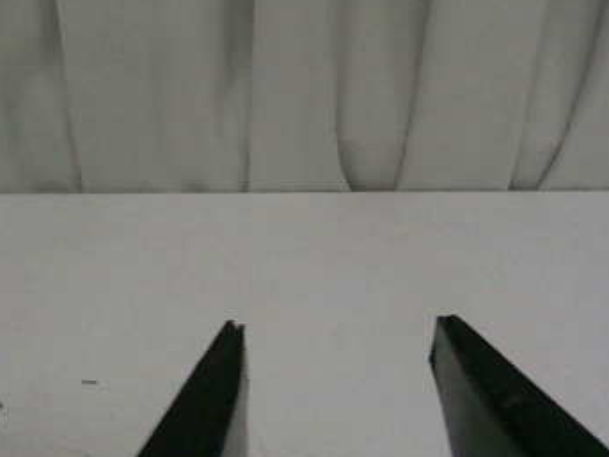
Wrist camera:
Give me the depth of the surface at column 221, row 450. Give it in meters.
0.076 m
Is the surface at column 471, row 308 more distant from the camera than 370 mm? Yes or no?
Yes
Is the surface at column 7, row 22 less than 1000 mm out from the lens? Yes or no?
Yes
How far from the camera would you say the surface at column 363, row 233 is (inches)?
23.0 in
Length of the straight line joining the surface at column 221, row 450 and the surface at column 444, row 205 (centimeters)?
56.3 cm
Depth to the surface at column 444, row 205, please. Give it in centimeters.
62.2 cm
